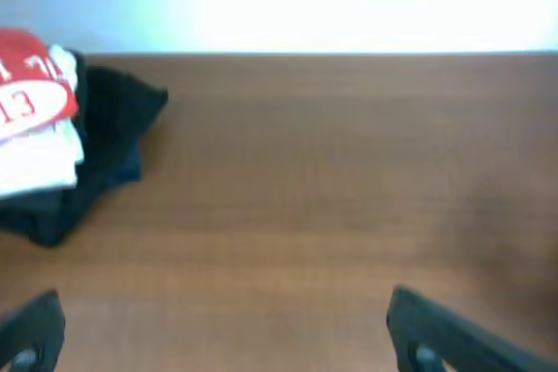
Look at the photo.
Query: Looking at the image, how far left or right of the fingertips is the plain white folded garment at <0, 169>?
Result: That's 24.0 cm to the left.
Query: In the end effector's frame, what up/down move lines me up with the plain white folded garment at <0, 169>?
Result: The gripper should go 6.6 cm down.
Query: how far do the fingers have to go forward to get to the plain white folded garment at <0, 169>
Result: Around 25.1 cm forward.
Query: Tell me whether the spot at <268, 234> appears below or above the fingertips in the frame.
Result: The spot at <268, 234> appears above the fingertips in the frame.
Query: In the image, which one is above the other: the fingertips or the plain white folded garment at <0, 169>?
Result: In the image, the plain white folded garment at <0, 169> is above the fingertips.
